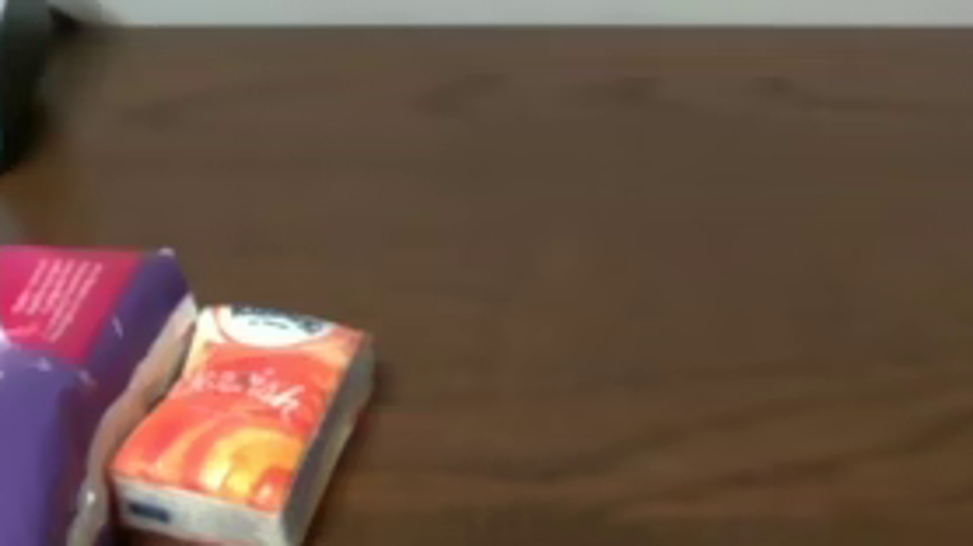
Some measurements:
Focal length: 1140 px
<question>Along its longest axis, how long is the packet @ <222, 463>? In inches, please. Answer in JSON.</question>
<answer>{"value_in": 2.7}</answer>
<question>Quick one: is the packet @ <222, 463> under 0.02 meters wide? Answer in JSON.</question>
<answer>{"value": false}</answer>
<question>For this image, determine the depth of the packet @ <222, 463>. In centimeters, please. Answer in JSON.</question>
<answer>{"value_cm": 28.8}</answer>
